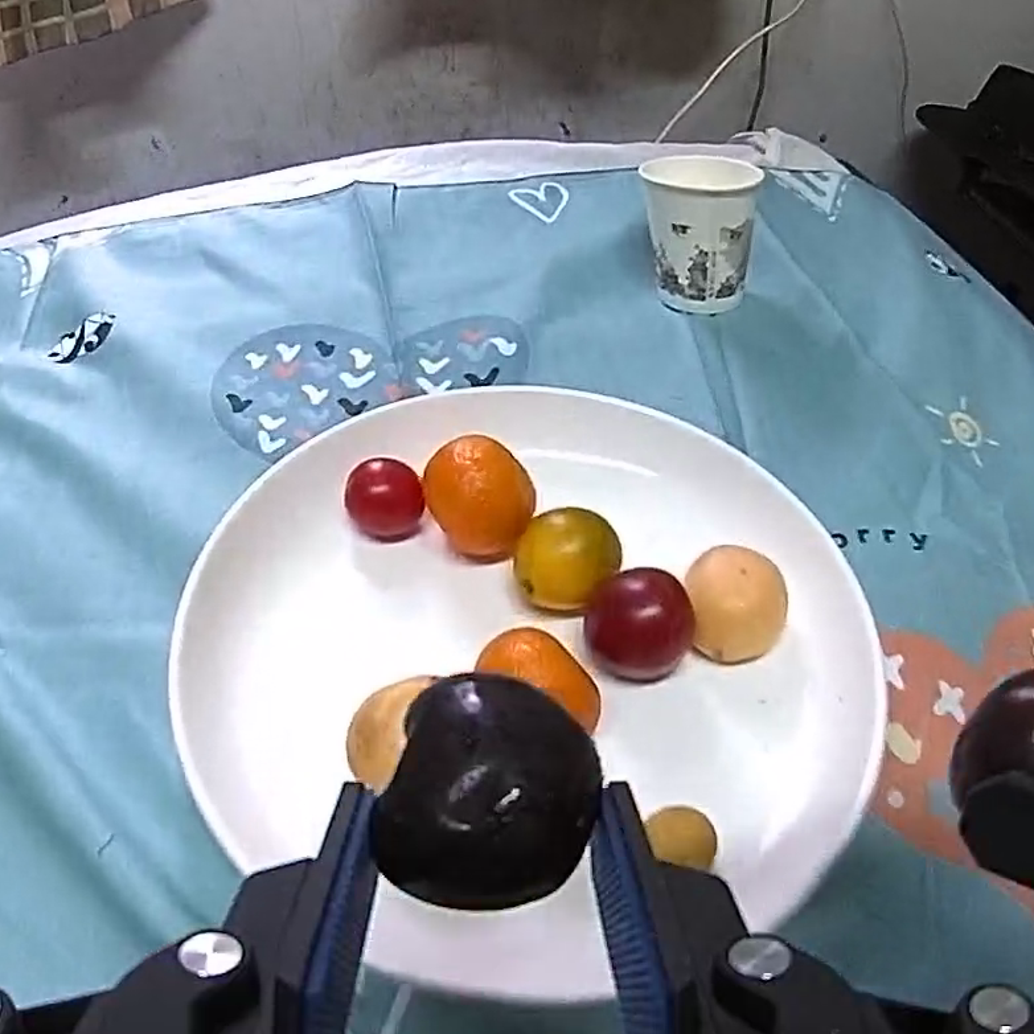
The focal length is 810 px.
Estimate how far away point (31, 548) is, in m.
0.33
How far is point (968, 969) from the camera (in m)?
0.23
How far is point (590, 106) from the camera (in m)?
0.98
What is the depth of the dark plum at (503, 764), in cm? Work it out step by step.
Physical size ≈ 3.4 cm
Endpoints: (449, 908), (533, 686)
Size in pixels = √((533 - 449)² + (908 - 686)²) = 237 px
Distance = focal length · physical size / size in pixels = 810 · 3.4 / 237 = 11.6 cm
